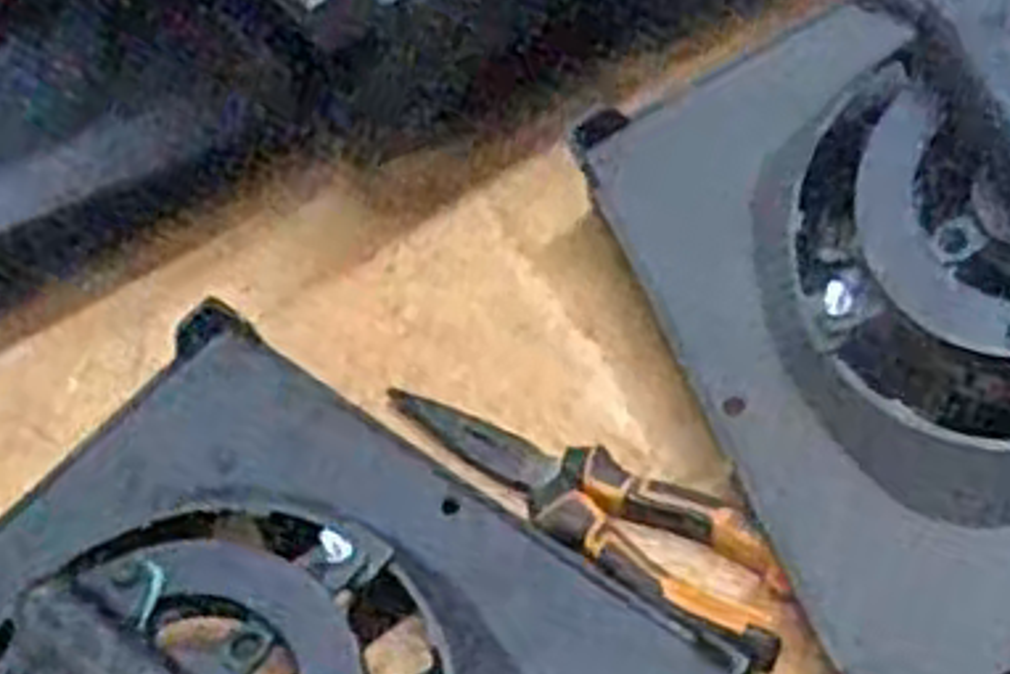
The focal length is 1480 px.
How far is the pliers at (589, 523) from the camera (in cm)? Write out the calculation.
Edges: (386, 392), (780, 600)
Physical size parallel to the image plane ≈ 19.2 cm
Size in the image = √((780 - 386)² + (600 - 392)²) = 446 px
Distance = focal length · physical size / size in the image = 1480 · 19.2 / 446 = 63.7 cm
